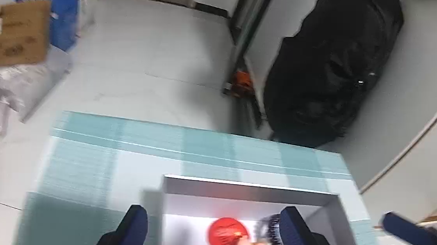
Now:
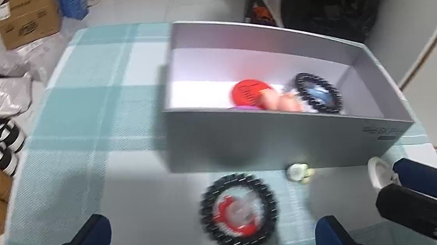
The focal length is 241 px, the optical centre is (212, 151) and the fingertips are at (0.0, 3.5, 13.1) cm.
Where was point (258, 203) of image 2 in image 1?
out of view
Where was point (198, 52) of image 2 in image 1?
[186, 198]
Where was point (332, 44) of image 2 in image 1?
[307, 192]
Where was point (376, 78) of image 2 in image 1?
[341, 222]
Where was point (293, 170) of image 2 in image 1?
out of view
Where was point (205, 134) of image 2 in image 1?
out of view
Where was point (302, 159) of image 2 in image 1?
out of view
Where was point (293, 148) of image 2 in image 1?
out of view
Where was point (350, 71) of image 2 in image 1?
[320, 211]
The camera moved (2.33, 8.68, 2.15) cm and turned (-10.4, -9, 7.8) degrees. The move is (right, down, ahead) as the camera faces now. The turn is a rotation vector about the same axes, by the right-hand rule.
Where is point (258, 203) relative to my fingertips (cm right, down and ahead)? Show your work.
Match in image 1: out of view, so can't triangulate
Depth ≈ 15.9 cm
Right of the camera = (x - centre x) × depth / focal length = (258 - 212) × 15.9 / 241 = 3.0 cm
Down from the camera = (y - centre y) × depth / focal length = (203 - 151) × 15.9 / 241 = 3.4 cm
Offset = (right, down, depth) - fingertips = (3.0, 3.4, 15.9) - (0.0, 3.5, 13.1) = (3.0, -0.1, 2.8) cm
Between the fingers? no
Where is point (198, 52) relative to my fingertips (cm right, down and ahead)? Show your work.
Match in image 1: (186, 198)
Lens distortion: too large to triangulate
Depth ≈ 19.1 cm
Right of the camera ≈ -1.2 cm
Down from the camera ≈ -8.4 cm
Offset = (right, down, depth) - fingertips = (-1.2, -8.4, 19.1) - (0.0, 3.5, 13.1) = (-1.2, -11.9, 6.0) cm
Between the fingers? no
